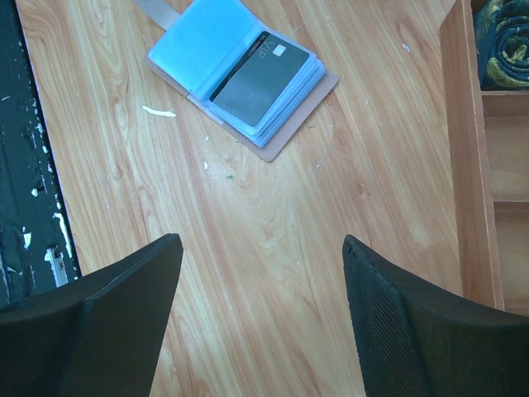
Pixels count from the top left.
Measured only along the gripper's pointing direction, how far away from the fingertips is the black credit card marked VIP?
24.4cm

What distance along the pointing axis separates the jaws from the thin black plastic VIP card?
21.5cm

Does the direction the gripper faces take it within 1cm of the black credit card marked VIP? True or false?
false

